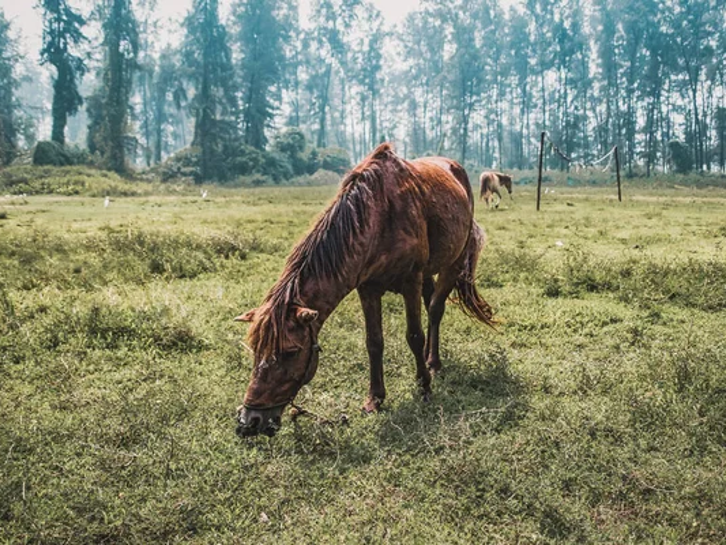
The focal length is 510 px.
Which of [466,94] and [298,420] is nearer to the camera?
[298,420]

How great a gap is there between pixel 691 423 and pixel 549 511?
1.58m

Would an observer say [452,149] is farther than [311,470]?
Yes

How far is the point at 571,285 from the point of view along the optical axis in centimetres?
788

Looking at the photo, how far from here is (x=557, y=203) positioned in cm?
2333

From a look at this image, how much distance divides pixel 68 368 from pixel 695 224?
15.6 metres

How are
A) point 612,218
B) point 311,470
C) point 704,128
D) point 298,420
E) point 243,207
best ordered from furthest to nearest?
point 704,128 > point 243,207 > point 612,218 > point 298,420 > point 311,470

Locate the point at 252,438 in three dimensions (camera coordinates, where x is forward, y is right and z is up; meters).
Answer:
(3.76, -0.80, -1.21)

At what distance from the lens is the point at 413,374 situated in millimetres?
4986

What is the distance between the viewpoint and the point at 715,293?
6.92m

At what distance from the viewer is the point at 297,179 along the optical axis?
160ft

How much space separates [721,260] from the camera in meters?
8.80

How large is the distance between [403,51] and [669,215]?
61364 millimetres

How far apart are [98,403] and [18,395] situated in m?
0.84

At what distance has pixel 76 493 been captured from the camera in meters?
3.03

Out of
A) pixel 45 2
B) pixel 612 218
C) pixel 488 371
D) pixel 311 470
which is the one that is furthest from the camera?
pixel 45 2

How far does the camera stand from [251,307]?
7.04 meters

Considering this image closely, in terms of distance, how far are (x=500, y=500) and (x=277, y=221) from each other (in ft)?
43.3

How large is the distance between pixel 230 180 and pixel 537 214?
111ft

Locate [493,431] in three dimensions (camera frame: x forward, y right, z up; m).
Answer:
(3.80, 0.98, -1.18)

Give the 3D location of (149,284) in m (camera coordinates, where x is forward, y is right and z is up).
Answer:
(8.17, -3.38, -0.18)

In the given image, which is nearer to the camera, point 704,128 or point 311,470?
point 311,470

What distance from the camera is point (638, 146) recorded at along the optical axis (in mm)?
57388
